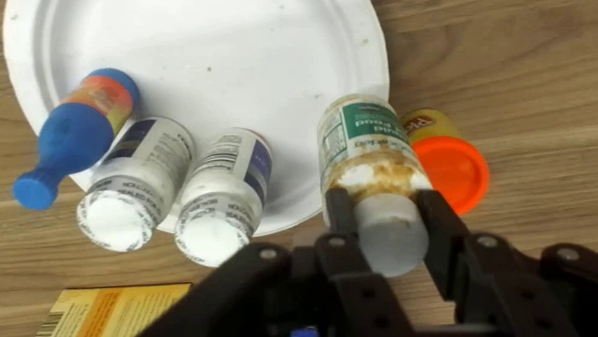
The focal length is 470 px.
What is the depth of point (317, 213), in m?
0.32
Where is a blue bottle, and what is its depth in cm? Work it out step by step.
Pixel: (84, 122)
Opposite edges: (49, 114), (95, 161)
Size in the image = √((95 - 49)² + (161 - 114)²) = 66 px
Physical size ≈ 3.2 cm
Depth = focal length × physical size / size in the image = 470 × 3.2 / 66 = 22.8 cm
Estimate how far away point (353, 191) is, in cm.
16.8
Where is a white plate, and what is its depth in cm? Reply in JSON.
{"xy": [222, 8], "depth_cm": 26.7}
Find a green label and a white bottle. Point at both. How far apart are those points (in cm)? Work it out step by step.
Green label: pixel (370, 119), depth ≈ 20.5 cm
White bottle: pixel (125, 206), depth ≈ 23.8 cm
Difference in the image plane ≈ 12.6 cm
Depth difference = 23.8 - 20.5 = 3.3 cm
Straight-line distance = √(difference in the image plane² + depth difference²) = √(12.6² + 3.3²) = 13.0 cm
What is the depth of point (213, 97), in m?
0.30
